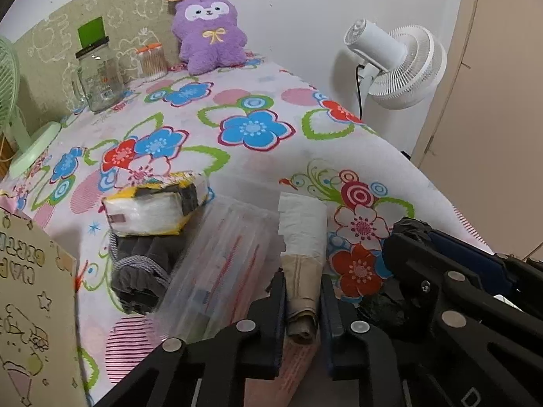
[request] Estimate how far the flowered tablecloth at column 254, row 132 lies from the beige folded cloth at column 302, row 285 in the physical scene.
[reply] Measured point to point, the beige folded cloth and the flowered tablecloth are 7.3in apart.
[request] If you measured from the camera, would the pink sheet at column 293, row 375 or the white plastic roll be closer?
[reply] Of the pink sheet and the white plastic roll, the one in front from the camera's view is the pink sheet.
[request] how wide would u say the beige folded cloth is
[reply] The real-world width of the beige folded cloth is close to 0.8in.
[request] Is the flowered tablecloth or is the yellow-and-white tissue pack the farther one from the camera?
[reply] Between the flowered tablecloth and the yellow-and-white tissue pack, the more distant from the lens is the flowered tablecloth.
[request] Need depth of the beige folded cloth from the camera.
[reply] In this image, the depth of the beige folded cloth is roughly 4.1in.
